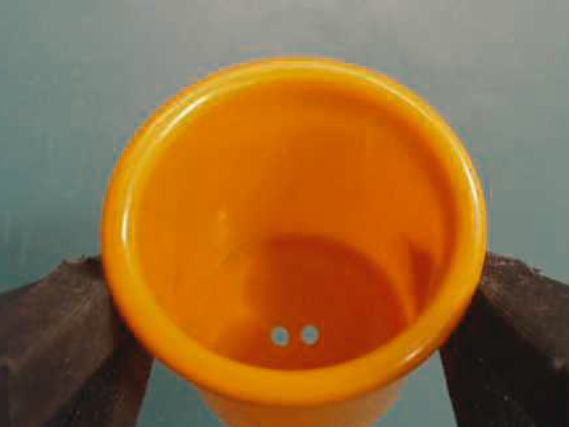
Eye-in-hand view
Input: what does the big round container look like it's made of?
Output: glossy plastic, by the look of it
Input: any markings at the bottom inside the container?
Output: two small pale round dots
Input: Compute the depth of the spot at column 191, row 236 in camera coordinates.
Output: 150 mm.
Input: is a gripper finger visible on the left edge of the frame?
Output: yes, a dark one
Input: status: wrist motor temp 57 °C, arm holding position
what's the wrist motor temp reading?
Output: 57 °C
